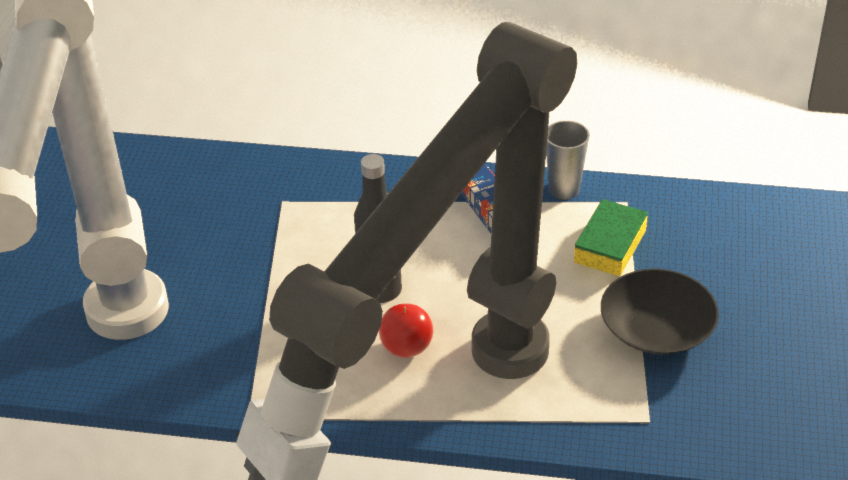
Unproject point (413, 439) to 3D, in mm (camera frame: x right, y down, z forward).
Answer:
(-13, 253, 1865)

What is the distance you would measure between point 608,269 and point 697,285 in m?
0.13

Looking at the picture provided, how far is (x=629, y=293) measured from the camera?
202.1 centimetres

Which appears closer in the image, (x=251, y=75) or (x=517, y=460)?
(x=517, y=460)

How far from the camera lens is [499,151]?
172.9 cm

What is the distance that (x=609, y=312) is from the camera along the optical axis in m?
1.99

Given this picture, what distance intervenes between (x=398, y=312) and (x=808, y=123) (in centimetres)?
164.1

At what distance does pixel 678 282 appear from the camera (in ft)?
6.63

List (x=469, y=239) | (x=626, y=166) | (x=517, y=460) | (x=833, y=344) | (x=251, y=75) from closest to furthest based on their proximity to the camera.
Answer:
(x=517, y=460)
(x=833, y=344)
(x=469, y=239)
(x=626, y=166)
(x=251, y=75)

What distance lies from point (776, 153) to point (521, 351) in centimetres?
146.3

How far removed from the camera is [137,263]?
1.93 metres

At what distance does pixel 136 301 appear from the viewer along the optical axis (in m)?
2.00

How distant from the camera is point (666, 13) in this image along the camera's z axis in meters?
3.60

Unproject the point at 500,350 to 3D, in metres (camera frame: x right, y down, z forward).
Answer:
(0.100, 0.145, 1.922)

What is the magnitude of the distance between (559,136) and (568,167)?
0.191ft

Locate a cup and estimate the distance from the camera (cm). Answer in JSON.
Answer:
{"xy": [566, 157], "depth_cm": 212.9}

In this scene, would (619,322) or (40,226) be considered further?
(40,226)

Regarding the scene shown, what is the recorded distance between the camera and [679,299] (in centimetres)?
201.6
